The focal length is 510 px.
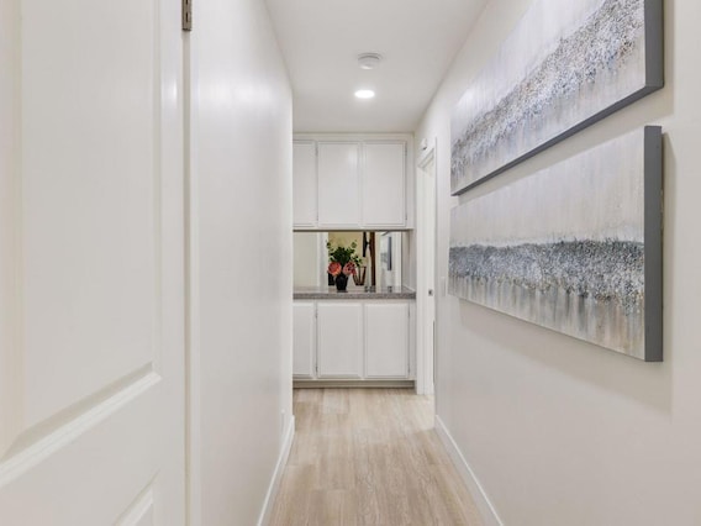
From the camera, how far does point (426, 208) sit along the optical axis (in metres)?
4.41

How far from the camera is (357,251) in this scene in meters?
5.11

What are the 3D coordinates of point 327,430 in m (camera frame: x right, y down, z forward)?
(-0.16, 1.18, 3.56)

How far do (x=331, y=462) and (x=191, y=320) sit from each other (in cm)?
220

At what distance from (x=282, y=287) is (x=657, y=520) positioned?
215cm

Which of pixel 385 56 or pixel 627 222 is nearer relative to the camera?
pixel 627 222

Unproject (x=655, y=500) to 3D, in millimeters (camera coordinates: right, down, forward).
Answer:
(657, 511, 1093)

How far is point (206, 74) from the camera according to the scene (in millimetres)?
1308

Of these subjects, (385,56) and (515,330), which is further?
(385,56)

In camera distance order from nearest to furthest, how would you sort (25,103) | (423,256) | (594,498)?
(25,103) → (594,498) → (423,256)

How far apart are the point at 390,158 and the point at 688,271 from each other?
3.93 meters

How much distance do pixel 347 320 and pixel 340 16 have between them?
2696 mm

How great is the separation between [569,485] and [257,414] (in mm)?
1184

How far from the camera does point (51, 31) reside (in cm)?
59

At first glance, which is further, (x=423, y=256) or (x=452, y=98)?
(x=423, y=256)

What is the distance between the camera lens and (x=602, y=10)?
125 cm

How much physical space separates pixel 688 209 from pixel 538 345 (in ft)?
2.70

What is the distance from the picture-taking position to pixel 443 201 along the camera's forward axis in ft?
10.6

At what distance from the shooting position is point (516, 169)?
75.7 inches

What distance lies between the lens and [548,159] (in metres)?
1.64

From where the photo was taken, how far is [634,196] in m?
1.10

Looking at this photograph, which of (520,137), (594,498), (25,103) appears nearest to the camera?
(25,103)

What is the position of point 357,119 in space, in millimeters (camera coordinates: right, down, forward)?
(58, -1227, 4321)
